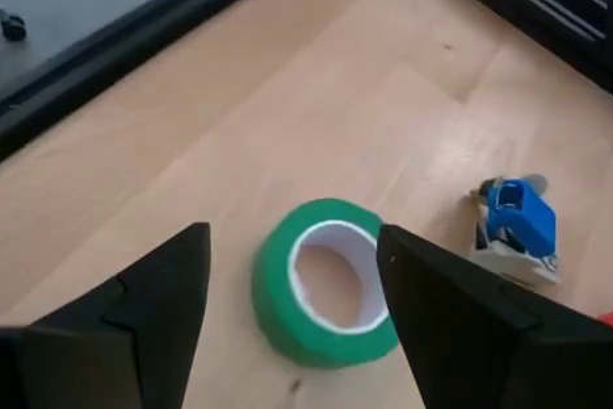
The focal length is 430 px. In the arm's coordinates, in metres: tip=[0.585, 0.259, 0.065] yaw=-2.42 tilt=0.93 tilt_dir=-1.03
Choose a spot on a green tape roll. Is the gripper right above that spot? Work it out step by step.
Green tape roll: at (326, 280)
Spot straight below the gripper: (249, 303)
Error right in the picture ≈ 0.035 m
Error up in the picture ≈ 0.013 m
Picture right, in the arm's axes = (cos(yaw), sin(yaw)) = (cos(-2.42), sin(-2.42)) = (-0.751, -0.661)
Picture up, in the arm's axes = (-sin(yaw), cos(yaw)) = (0.661, -0.751)
Move = error right × picture right + error up × picture up = 0.035 × (-0.751, -0.661) + 0.013 × (0.661, -0.751) = (-0.018, -0.033) m
Goal = tip + move = (0.585, 0.259) + (-0.018, -0.033) = (0.567, 0.226) m
Length of the move = √((-0.018)² + (-0.033)²) = 0.038 m
Lined up (within 0.02 m)? 0.038 ≥ 0.02, so no
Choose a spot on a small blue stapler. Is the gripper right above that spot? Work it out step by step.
Small blue stapler: at (517, 221)
Spot straight below the gripper: (249, 303)
Error right in the picture ≈ 0.107 m
Error up in the picture ≈ 0.032 m
Picture right, in the arm's axes = (cos(yaw), sin(yaw)) = (cos(-2.42), sin(-2.42)) = (-0.751, -0.661)
Picture up, in the arm's axes = (-sin(yaw), cos(yaw)) = (0.661, -0.751)
Move = error right × picture right + error up × picture up = 0.107 × (-0.751, -0.661) + 0.032 × (0.661, -0.751) = (-0.059, -0.095) m
Goal = tip + move = (0.585, 0.259) + (-0.059, -0.095) = (0.526, 0.164) m
Length of the move = √((-0.059)² + (-0.095)²) = 0.112 m
Lined up (within 0.02 m)? 0.112 ≥ 0.02, so no
